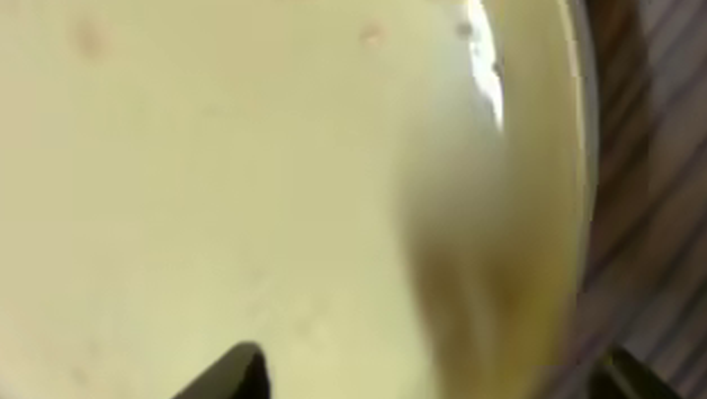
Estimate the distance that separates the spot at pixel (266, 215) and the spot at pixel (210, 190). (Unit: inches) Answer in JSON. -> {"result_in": 0.5}
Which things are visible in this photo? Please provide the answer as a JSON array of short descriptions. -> ["glossy pale yellow plate", "dark surface with diagonal lines", "black gripper tips"]
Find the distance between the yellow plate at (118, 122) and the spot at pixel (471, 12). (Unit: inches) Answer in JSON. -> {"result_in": 3.2}
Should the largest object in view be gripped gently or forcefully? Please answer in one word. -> Gently
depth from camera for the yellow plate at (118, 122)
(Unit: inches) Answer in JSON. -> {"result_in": 6.3}
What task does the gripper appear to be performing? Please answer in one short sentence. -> The gripper appears to be approaching or handling a pale yellow plate.
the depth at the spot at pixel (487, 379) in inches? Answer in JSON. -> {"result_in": 5.5}
